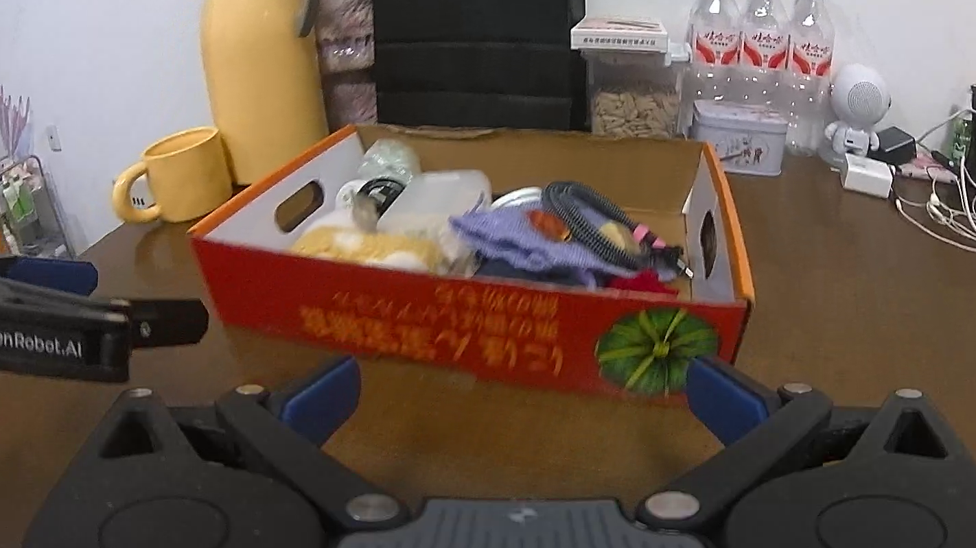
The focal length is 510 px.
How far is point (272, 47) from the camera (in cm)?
47.8
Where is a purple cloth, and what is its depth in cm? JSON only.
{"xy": [501, 234], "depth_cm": 28.5}
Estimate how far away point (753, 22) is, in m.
0.544
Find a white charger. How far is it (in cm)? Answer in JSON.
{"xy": [863, 175], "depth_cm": 47.8}
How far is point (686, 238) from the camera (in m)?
0.401
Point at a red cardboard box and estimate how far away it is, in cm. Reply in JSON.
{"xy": [520, 332], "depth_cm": 24.6}
